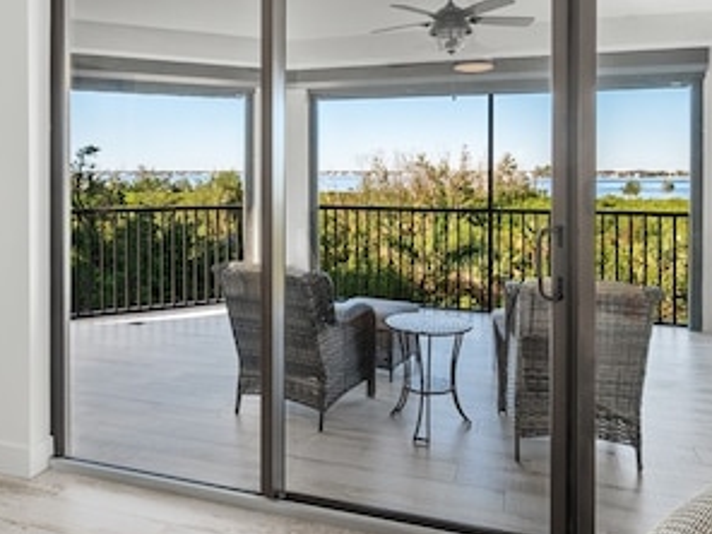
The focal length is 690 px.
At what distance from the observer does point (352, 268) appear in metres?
2.78

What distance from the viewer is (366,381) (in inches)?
112

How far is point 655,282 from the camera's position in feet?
7.98

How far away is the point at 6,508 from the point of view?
9.21ft

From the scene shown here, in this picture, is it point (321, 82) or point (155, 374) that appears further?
point (155, 374)

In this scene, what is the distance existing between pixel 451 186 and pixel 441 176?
0.05 metres

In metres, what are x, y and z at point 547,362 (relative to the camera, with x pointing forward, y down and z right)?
(2.51, 0.32, 0.66)

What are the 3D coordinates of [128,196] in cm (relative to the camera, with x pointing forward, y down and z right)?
(308, -33, -103)

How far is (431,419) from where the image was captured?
2.78 meters

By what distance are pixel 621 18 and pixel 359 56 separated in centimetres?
96

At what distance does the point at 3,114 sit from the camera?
2.94 m

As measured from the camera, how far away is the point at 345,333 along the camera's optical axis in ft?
9.34

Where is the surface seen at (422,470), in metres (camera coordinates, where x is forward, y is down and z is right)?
(2.77, 0.76, 0.25)

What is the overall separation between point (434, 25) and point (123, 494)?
226cm

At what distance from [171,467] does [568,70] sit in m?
2.27

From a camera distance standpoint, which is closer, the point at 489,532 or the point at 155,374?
the point at 489,532

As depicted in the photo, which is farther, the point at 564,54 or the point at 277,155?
the point at 277,155

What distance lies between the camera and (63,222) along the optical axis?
10.2 ft

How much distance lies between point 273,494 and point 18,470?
1169 mm

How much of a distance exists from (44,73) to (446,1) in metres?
1.81

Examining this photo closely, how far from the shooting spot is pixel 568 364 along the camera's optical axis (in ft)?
8.04
